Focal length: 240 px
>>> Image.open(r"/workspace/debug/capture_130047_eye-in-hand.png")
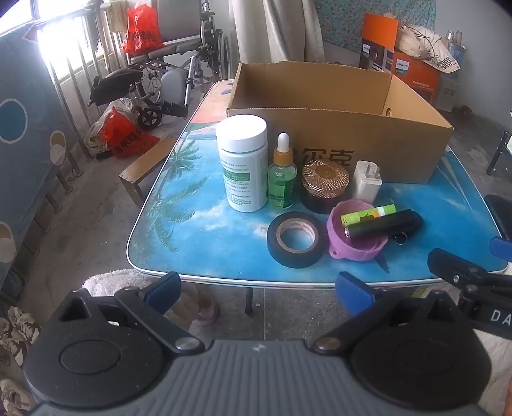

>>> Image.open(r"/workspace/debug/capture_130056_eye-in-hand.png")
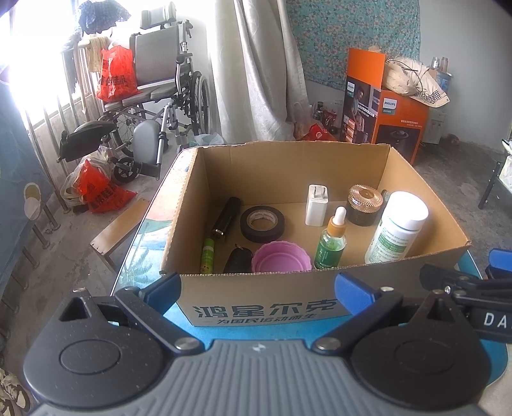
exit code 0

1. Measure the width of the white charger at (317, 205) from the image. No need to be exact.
3 cm
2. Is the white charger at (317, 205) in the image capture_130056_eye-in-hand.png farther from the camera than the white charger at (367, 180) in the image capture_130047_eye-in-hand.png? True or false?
true
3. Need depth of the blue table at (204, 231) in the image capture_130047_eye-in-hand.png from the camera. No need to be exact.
28 cm
